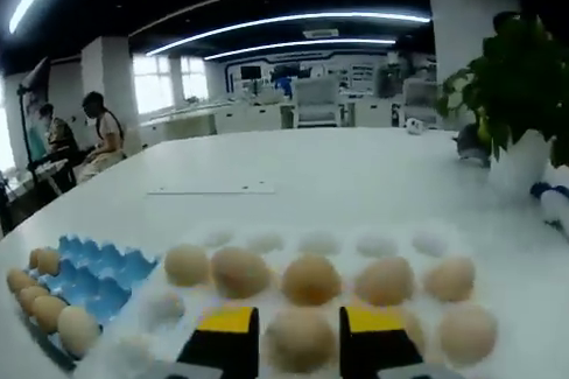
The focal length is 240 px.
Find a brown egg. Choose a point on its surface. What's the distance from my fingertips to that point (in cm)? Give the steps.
Where the fingertips would meet: at (319, 294), depth ~ 12.8 cm
Brown egg: at (310, 278), depth ~ 15.9 cm
Forward = object depth - fingertip depth = 15.9 - 12.8 = 3.1 cm
Right of the fingertips ~ -0.4 cm
Down from the fingertips ~ 0.2 cm
Straight-line distance = sqrt(forward**2 + right**2 + down**2) = sqrt(3.1**2 + (-0.4)**2 + 0.2**2) = 3.1 cm
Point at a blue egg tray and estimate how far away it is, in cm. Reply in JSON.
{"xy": [98, 278], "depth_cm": 17.1}
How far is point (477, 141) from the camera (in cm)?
46.9
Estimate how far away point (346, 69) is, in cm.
565.9
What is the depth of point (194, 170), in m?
0.560
